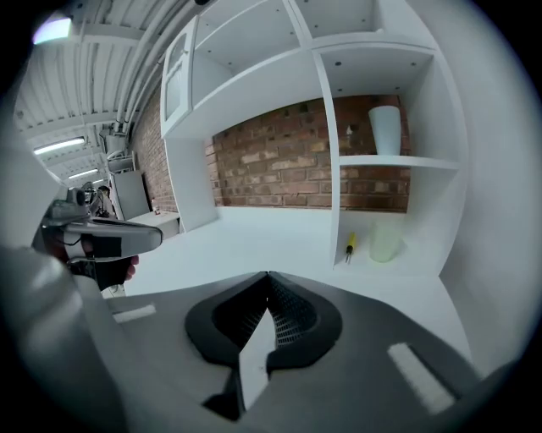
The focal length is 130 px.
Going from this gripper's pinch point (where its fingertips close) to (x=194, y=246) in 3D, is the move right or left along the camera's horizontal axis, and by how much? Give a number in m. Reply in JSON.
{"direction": "left", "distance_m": 0.312}

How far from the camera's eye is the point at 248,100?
350 mm

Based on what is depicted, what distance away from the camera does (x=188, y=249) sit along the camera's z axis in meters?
0.457

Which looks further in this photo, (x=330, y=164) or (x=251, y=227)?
(x=251, y=227)

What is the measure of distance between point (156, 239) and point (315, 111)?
0.642 meters

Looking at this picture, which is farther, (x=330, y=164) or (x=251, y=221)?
(x=251, y=221)

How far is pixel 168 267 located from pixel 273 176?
23.03 inches

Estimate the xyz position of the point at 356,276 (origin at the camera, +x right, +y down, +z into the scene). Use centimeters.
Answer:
(19.2, 14.4, 24.4)

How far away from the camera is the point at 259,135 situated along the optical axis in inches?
23.05

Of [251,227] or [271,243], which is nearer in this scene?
[271,243]

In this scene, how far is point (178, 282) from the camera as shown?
284 millimetres

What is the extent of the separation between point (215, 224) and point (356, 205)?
720 millimetres

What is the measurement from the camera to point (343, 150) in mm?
447

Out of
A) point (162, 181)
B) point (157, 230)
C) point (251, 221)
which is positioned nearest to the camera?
point (157, 230)

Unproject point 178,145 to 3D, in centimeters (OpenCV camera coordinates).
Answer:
(-49.5, -35.7, 54.7)

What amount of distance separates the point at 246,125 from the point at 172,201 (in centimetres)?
131.1

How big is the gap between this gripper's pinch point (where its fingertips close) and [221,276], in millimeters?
265

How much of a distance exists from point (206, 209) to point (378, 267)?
0.840 metres

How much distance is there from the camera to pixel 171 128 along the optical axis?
0.413 meters

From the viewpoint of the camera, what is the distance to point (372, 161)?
18.2 cm

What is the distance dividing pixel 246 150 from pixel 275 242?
0.510m

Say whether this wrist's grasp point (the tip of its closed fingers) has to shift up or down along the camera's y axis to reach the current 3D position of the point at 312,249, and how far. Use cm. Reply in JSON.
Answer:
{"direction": "down", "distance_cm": 6.2}

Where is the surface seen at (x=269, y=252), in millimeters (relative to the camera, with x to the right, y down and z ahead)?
(-6, 125, 395)

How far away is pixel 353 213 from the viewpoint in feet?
1.397

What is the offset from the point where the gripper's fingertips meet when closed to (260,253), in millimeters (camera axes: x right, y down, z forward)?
(-29, 76, 292)

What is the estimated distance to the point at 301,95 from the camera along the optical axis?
343mm

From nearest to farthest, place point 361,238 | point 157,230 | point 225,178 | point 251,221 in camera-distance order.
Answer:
point 157,230 → point 361,238 → point 251,221 → point 225,178
